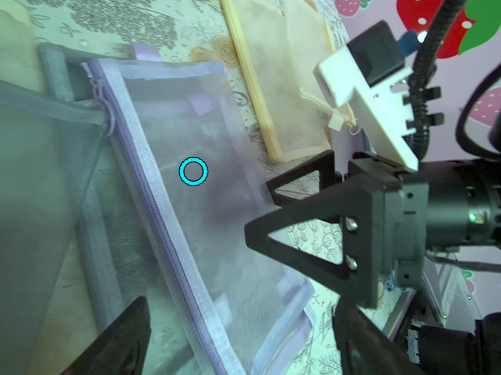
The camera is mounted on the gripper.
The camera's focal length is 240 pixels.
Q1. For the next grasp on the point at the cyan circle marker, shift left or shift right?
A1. Left, that's it.

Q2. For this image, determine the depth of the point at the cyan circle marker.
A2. 195 mm or so.

